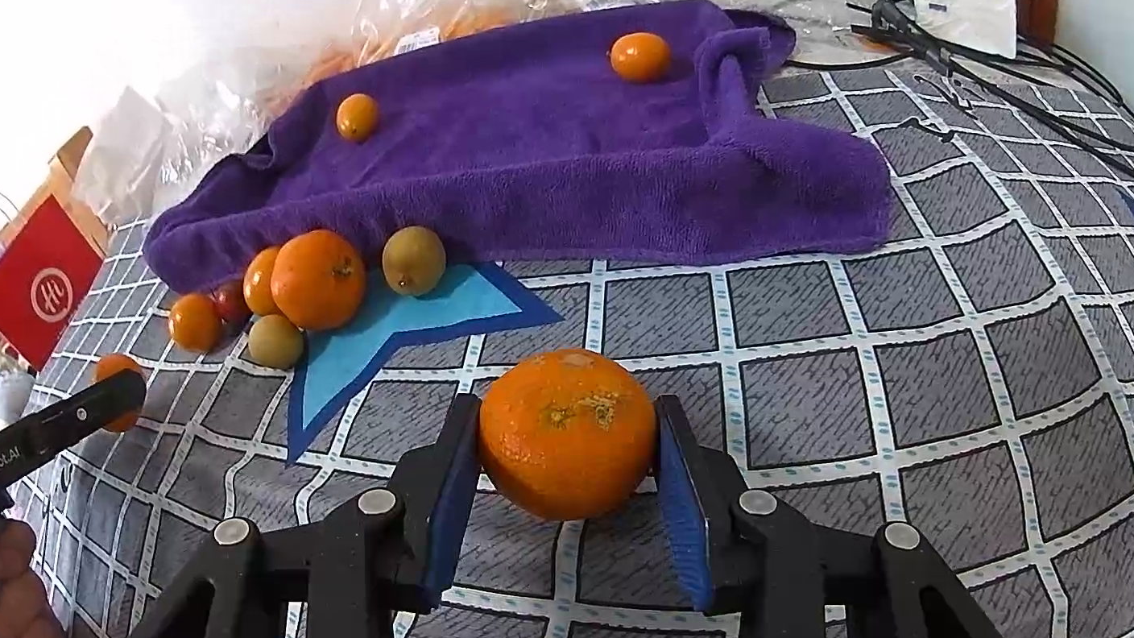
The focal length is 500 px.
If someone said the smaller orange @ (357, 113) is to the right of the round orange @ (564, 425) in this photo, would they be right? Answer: No
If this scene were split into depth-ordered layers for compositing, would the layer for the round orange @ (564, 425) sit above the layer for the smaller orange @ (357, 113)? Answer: Yes
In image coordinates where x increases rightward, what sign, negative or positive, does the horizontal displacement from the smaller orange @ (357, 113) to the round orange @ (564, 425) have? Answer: Positive
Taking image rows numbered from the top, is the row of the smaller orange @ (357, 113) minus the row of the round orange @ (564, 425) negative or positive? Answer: Negative
